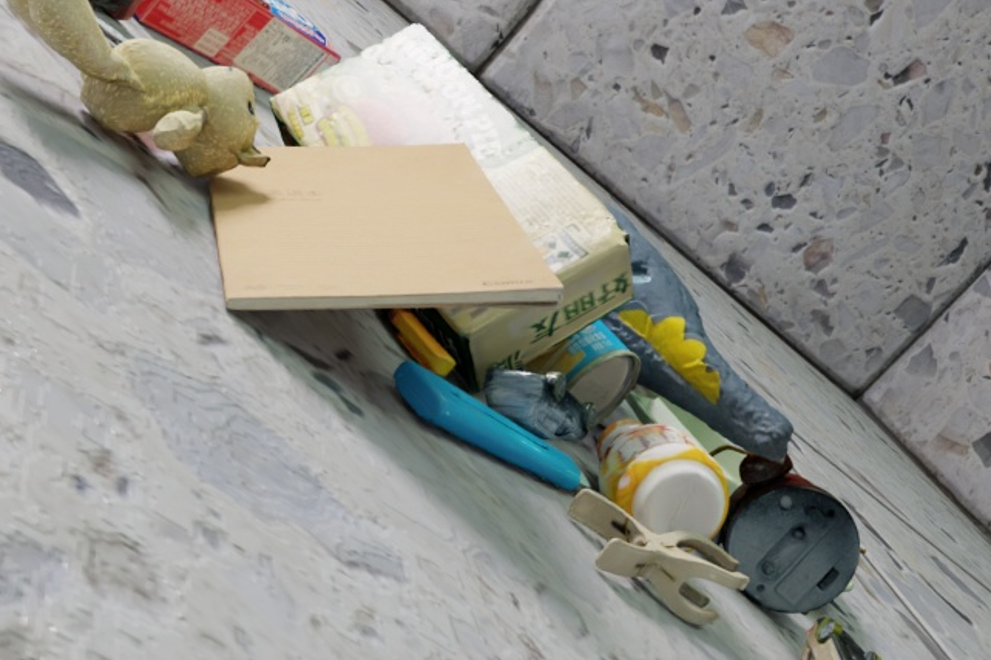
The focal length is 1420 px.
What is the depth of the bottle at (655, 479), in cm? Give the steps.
Edge pixels: (599, 480), (726, 480)
True size: about 7.1 cm
Size in pixels = 726 - 599 = 127 px
Distance from the camera = focal length * true size / size in pixels = 1420 * 7.1 / 127 = 79.4 cm
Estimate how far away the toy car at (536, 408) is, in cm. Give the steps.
Edge pixels: (488, 374), (589, 425)
True size: about 6.2 cm
Size in pixels = sqrt((589 - 488)^2 + (425 - 374)^2) = 113 px
Distance from the camera = focal length * true size / size in pixels = 1420 * 6.2 / 113 = 77.9 cm
